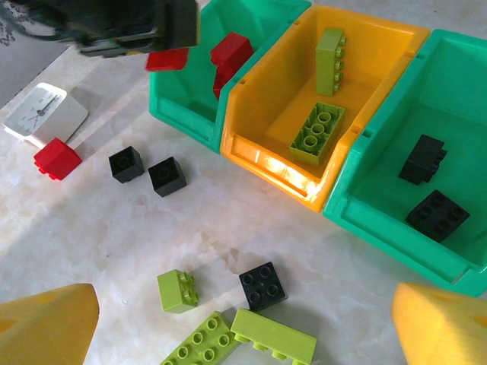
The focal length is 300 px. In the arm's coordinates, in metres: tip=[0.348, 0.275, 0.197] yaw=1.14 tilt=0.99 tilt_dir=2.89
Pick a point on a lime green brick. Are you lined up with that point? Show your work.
Lime green brick: pixel (269, 334)
Going straight down, the gripper lands at: (296, 330)
Offset right in the image ≈ -0.021 m
Offset up in the image ≈ -0.003 m
Image right, in the arm's axes = (cos(yaw), sin(yaw)) = (cos(1.14), sin(1.14)) = (0.418, 0.909)
Image up, in the arm's axes = (-sin(yaw), cos(yaw)) = (-0.909, 0.418)
Move = offset right × image right + offset up × image up = -0.021 × (0.418, 0.909) + (-0.003) × (-0.909, 0.418) = (-0.006, -0.020) m
Target = tip + move = (0.348, 0.275) + (-0.006, -0.020) = (0.342, 0.255) m
Length of the move = √((-0.006)² + (-0.020)²) = 0.021 m
Lined up (within 0.02 m)? 0.021 ≥ 0.02, so no
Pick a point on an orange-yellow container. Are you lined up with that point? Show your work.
Orange-yellow container: pixel (271, 103)
Going straight down, the gripper lands at: (296, 330)
Offset right in the image ≈ -0.007 m
Offset up in the image ≈ 0.221 m
Image right, in the arm's axes = (cos(yaw), sin(yaw)) = (cos(1.14), sin(1.14)) = (0.418, 0.909)
Image up, in the arm's axes = (-sin(yaw), cos(yaw)) = (-0.909, 0.418)
Move = offset right × image right + offset up × image up = -0.007 × (0.418, 0.909) + 0.221 × (-0.909, 0.418) = (-0.204, 0.086) m
Target = tip + move = (0.348, 0.275) + (-0.204, 0.086) = (0.144, 0.361) m
Length of the move = √((-0.204)² + 0.086²) = 0.221 m
Lined up (within 0.02 m)? 0.221 ≥ 0.02, so no
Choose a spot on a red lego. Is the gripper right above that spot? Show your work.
Red lego: pixel (56, 160)
Going straight down, the gripper lands at: (296, 330)
Offset right in the image ≈ -0.283 m
Offset up in the image ≈ 0.198 m
Image right, in the arm's axes = (cos(yaw), sin(yaw)) = (cos(1.14), sin(1.14)) = (0.418, 0.909)
Image up, in the arm's axes = (-sin(yaw), cos(yaw)) = (-0.909, 0.418)
Move = offset right × image right + offset up × image up = -0.283 × (0.418, 0.909) + 0.198 × (-0.909, 0.418) = (-0.298, -0.174) m
Target = tip + move = (0.348, 0.275) + (-0.298, -0.174) = (0.050, 0.101) m
Length of the move = √((-0.298)² + (-0.174)²) = 0.345 m
Lined up (within 0.02 m)? 0.345 ≥ 0.02, so no
